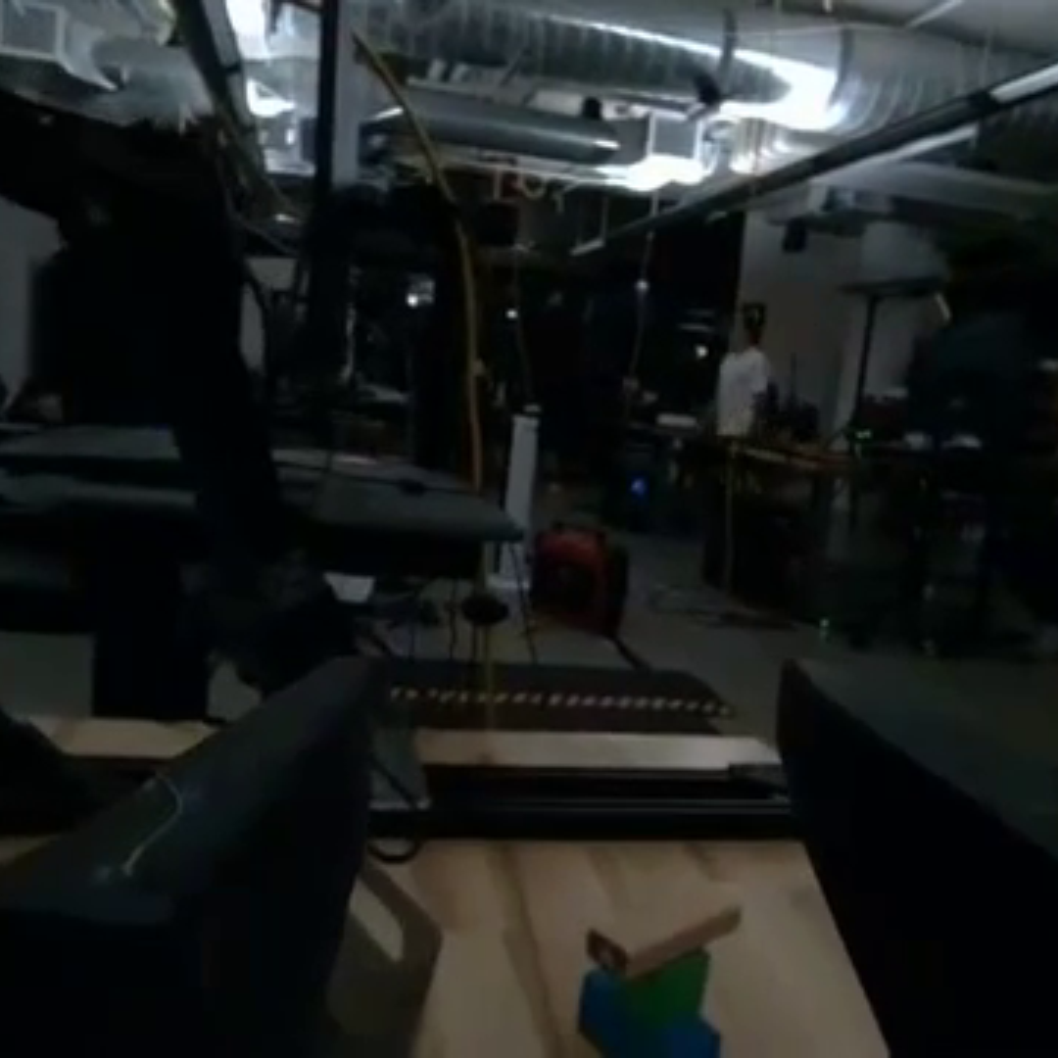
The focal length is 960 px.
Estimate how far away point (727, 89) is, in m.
4.27
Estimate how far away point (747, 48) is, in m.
4.07
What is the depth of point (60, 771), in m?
0.56
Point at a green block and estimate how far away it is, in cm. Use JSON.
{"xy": [665, 997], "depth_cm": 40.6}
